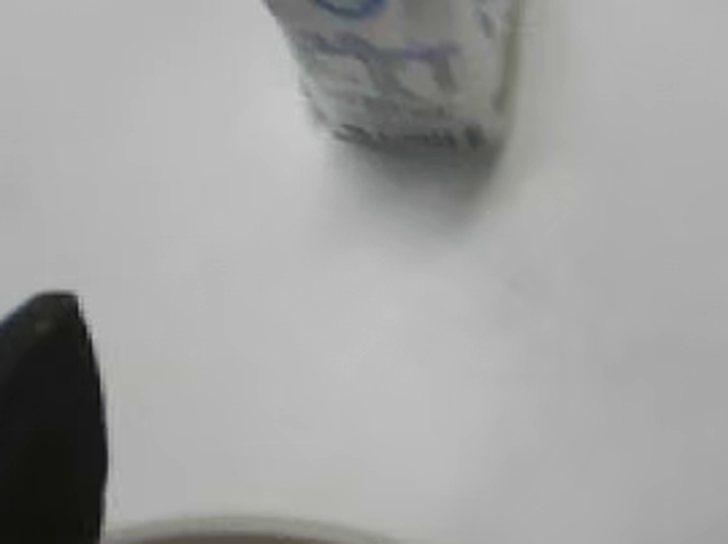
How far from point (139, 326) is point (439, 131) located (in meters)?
0.08

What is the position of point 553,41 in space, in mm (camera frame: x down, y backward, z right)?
(-51, -287, 42)

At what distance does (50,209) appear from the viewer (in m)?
0.30

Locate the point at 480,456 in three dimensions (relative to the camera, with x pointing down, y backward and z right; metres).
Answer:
(0.037, -0.273, 0.024)

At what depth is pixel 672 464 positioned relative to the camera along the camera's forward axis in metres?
0.26

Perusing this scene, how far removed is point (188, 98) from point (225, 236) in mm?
34

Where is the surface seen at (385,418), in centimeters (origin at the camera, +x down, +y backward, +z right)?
(3.0, -27.9, 0.5)

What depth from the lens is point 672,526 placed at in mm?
260

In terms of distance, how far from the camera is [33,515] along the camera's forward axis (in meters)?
0.11

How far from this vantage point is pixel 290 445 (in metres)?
0.28

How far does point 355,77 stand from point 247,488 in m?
0.09

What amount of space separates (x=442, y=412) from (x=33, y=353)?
0.17 meters

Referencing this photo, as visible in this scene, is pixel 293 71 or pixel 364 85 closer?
pixel 364 85

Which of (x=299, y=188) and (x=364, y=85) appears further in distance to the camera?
(x=299, y=188)

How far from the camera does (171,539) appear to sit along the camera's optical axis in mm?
277

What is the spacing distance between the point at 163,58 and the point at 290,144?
37mm

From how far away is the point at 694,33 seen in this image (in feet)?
0.92

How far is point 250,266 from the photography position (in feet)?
0.95

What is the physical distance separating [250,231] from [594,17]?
8.9 centimetres

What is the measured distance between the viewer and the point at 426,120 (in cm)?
26.4
